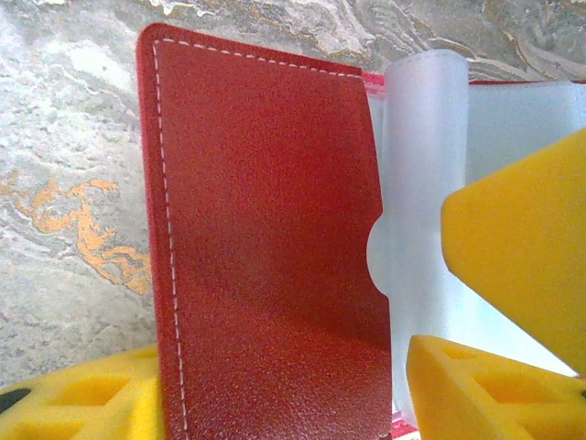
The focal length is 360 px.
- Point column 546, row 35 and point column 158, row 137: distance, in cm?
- Somewhere around 13.9 centimetres.
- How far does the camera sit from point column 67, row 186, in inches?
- The depth is 3.5 inches.
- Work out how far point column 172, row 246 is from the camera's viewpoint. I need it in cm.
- Depth: 6.9 centimetres.
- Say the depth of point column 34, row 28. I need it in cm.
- Approximately 9.1 centimetres.
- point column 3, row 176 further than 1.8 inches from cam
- yes
